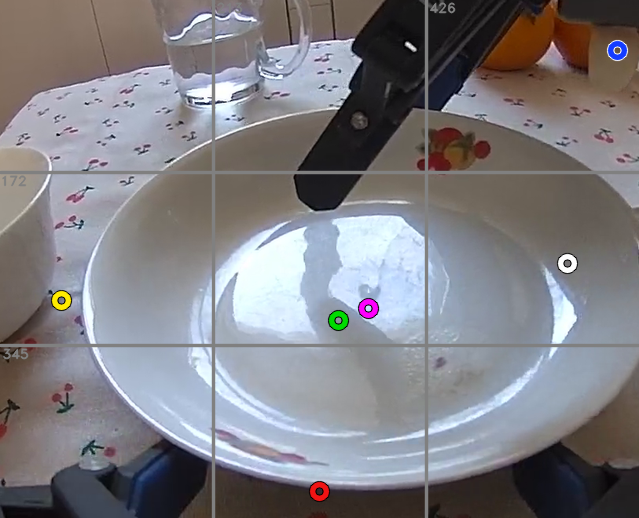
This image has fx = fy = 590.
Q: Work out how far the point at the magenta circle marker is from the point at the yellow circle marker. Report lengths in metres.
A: That's roughly 0.136 m.
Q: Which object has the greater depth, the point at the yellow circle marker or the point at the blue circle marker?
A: The point at the yellow circle marker is deeper.
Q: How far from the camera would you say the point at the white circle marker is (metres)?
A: The camera is 0.180 m from the point at the white circle marker.
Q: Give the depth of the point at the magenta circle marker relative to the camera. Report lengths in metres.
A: Somewhere near 0.189 m.
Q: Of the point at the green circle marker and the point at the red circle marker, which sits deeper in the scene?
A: The point at the green circle marker is more distant.
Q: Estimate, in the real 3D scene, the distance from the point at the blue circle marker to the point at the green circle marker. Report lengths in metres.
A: About 0.128 m.
